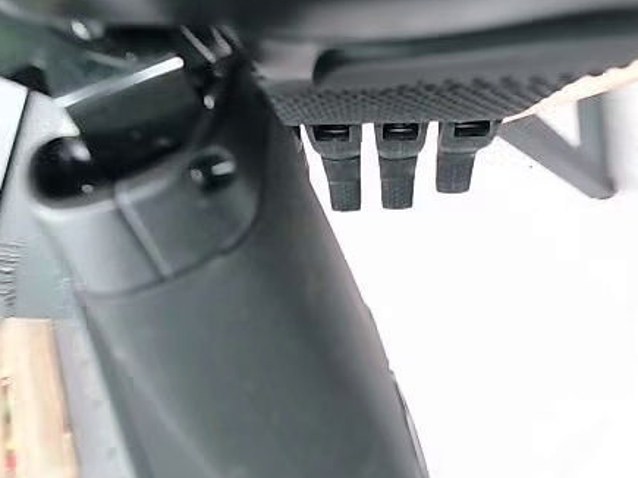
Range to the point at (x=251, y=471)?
0.067 m.
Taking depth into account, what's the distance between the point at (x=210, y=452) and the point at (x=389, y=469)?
0.030 m.
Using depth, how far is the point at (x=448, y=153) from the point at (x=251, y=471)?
0.110 m.
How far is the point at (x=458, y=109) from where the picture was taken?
0.089 m.
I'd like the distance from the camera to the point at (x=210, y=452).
0.065 m.
